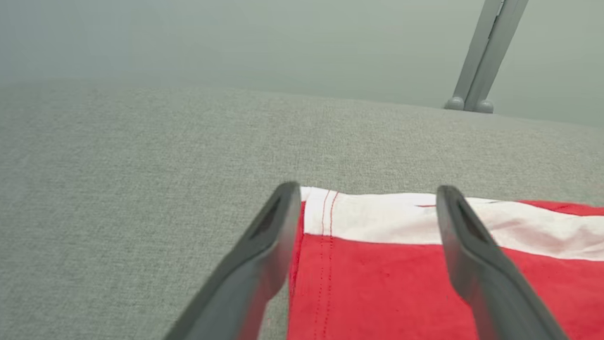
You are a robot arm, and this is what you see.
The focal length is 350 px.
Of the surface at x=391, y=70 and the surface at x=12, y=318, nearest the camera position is the surface at x=12, y=318.
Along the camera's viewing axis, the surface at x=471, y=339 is 15 centimeters out.
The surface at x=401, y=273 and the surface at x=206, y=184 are 14 centimeters apart.
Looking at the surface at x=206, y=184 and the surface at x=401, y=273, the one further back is the surface at x=206, y=184.
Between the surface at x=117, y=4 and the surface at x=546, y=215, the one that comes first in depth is the surface at x=546, y=215.
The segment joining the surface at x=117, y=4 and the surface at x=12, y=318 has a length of 56 centimeters.
